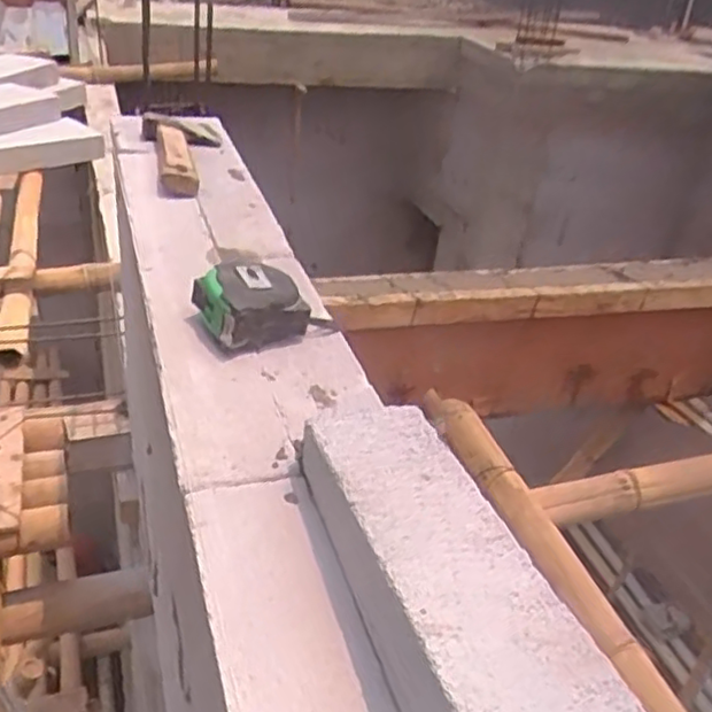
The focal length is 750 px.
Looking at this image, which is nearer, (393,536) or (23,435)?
(393,536)

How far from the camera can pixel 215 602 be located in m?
0.374

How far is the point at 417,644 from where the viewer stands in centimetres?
31.0

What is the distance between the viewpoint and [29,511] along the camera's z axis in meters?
0.960

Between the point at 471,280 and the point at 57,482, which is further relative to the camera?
the point at 471,280

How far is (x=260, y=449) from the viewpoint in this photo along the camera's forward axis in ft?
1.577

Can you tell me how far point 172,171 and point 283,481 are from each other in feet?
1.602

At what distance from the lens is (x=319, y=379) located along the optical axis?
22.02 inches

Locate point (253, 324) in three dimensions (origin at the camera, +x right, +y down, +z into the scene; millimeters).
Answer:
(-77, -24, 560)

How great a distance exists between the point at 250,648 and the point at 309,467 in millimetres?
118

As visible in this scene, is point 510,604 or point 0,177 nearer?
point 510,604

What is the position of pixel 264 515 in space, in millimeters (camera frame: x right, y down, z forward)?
(-53, 92, 433)

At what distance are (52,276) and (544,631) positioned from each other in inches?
67.38

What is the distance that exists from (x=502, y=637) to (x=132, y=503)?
3.918 ft

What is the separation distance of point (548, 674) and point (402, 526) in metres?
0.097

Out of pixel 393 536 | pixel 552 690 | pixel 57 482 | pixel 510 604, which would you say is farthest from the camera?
pixel 57 482

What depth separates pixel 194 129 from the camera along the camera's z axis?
3.312ft

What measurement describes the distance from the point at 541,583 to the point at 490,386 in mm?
1294

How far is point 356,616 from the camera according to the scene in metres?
0.379

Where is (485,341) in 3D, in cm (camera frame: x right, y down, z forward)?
(27.4, -3.0, 159.3)

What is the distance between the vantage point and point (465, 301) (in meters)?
1.554

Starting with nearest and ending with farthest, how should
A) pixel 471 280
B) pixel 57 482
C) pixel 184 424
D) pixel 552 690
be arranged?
1. pixel 552 690
2. pixel 184 424
3. pixel 57 482
4. pixel 471 280

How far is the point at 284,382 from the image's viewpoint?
0.552 meters
